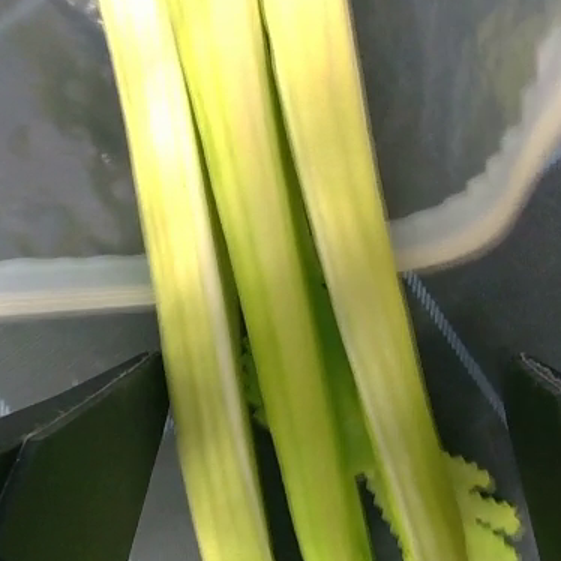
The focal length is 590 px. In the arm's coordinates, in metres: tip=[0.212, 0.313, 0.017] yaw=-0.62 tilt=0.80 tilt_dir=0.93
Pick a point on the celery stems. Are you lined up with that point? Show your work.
Celery stems: at (299, 318)
Spot straight below the gripper: (333, 371)
Gap right in the picture ≈ -0.007 m
Gap up in the picture ≈ 0.016 m
Picture right, in the arm's axes = (cos(yaw), sin(yaw)) = (cos(-0.62), sin(-0.62)) = (0.814, -0.581)
Picture up, in the arm's axes = (-sin(yaw), cos(yaw)) = (0.581, 0.814)
Move = gap right × picture right + gap up × picture up = -0.007 × (0.814, -0.581) + 0.016 × (0.581, 0.814) = (0.004, 0.017) m
Goal = tip + move = (0.212, 0.313) + (0.004, 0.017) = (0.216, 0.330) m
Length of the move = √(0.004² + 0.017²) = 0.017 m
Lined up (within 0.02 m)? 0.017 < 0.02, so yes
